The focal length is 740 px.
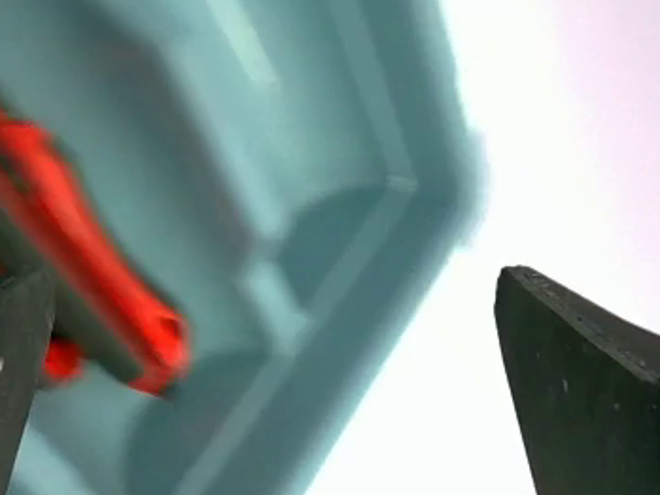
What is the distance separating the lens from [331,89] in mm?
376

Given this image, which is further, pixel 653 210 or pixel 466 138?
pixel 653 210

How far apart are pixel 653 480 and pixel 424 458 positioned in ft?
1.953

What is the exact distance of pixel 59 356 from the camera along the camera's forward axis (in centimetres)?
26.5

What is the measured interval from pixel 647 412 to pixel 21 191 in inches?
8.17

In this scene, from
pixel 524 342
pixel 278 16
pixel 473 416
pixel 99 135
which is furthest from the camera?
pixel 473 416

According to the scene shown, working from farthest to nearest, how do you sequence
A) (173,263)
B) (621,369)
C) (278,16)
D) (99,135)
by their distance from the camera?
(278,16), (173,263), (99,135), (621,369)

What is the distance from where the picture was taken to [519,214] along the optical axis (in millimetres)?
588

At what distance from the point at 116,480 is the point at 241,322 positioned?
0.286 ft

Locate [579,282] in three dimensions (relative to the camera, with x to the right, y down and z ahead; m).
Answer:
(0.189, 0.026, 0.569)

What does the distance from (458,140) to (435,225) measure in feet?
0.157

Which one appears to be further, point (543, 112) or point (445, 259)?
point (543, 112)

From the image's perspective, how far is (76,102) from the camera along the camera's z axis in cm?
27.1

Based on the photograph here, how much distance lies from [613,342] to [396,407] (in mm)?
544

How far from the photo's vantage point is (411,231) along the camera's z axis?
1.295ft

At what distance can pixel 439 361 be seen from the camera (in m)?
0.644

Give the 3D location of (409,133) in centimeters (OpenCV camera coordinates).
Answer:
(4.1, -6.0, 38.2)

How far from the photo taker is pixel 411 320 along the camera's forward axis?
364mm

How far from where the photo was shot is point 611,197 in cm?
54.7

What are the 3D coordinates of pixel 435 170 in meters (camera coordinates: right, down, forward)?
(0.056, -0.041, 0.394)

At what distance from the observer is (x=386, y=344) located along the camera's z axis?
0.357 meters

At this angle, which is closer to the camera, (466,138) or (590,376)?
(590,376)

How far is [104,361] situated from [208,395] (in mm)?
77
